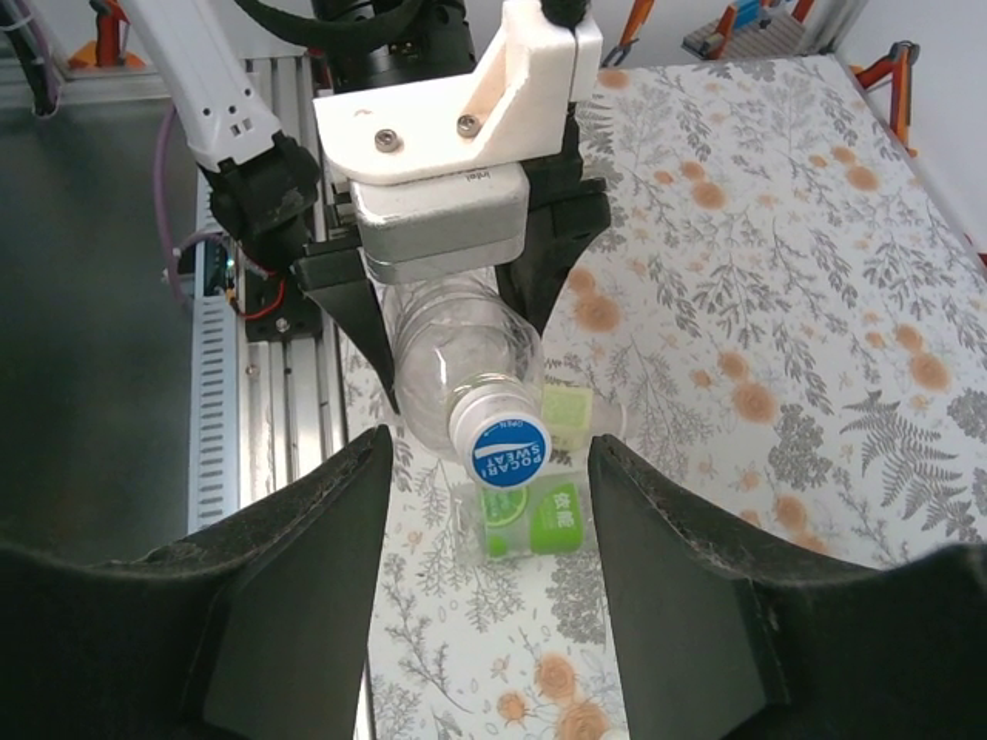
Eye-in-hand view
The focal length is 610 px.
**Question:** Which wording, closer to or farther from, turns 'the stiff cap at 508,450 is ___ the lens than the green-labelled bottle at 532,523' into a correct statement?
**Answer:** closer to

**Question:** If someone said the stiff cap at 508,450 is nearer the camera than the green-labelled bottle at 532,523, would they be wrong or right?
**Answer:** right

